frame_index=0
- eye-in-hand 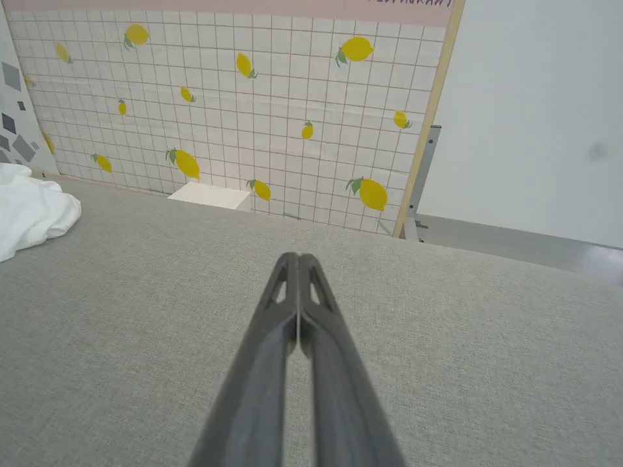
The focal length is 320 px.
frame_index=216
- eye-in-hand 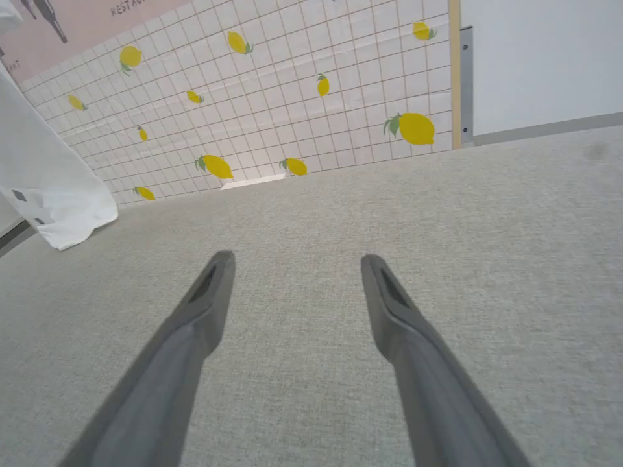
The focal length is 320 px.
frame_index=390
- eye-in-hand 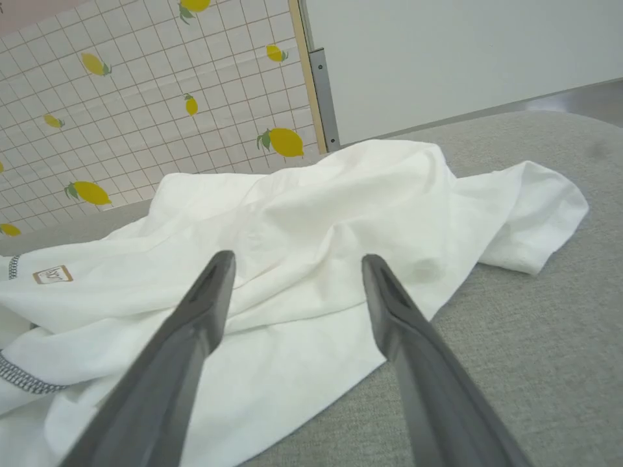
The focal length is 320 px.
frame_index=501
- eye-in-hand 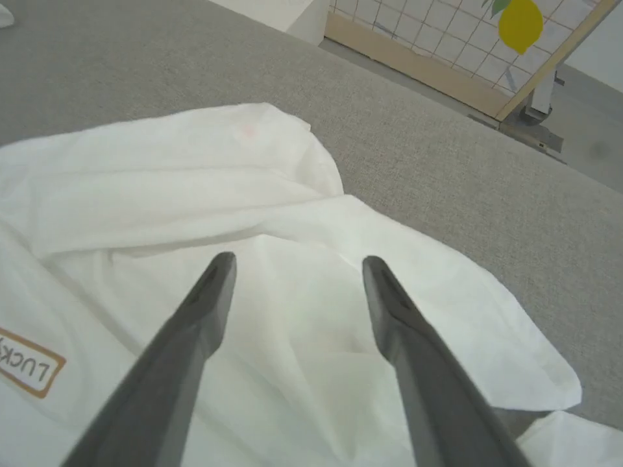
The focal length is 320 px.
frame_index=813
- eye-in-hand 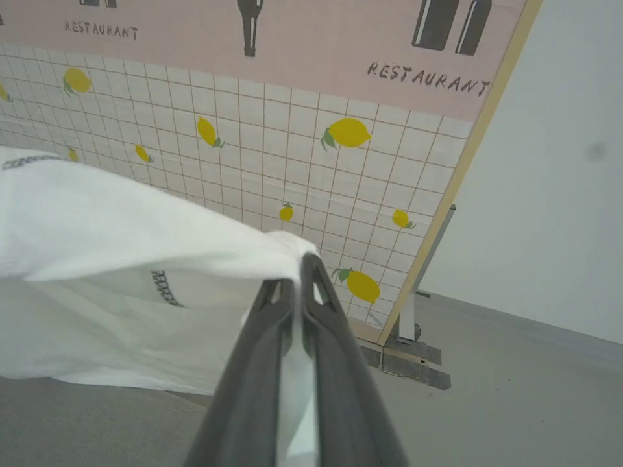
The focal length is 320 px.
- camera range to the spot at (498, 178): 725 mm.
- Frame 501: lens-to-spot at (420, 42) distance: 708 mm.
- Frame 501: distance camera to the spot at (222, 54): 255 mm.
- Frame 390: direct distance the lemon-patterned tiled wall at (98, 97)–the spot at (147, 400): 912 mm.
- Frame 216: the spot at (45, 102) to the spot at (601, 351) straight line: 1379 mm.
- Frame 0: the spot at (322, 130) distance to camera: 860 mm.
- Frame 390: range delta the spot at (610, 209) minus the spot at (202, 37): -478 mm.
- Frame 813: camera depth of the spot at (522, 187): 725 mm.
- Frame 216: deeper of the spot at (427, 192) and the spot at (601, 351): The spot at (427, 192).
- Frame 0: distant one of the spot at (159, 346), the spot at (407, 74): The spot at (407, 74).
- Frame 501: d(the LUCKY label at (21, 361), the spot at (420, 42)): 832 mm.
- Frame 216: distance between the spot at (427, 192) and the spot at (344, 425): 199 mm.
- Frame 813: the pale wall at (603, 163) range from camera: 659 mm.
